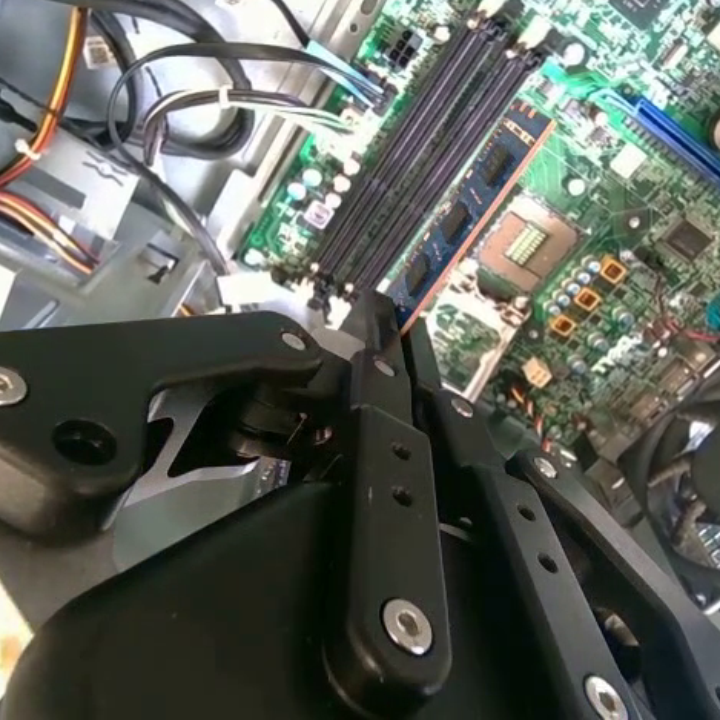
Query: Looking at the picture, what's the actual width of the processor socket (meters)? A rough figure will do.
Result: Roughly 0.04 meters.
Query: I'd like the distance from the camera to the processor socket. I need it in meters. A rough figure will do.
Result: Roughly 0.30 meters.
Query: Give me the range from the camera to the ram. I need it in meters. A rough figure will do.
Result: Looks like 0.16 meters.
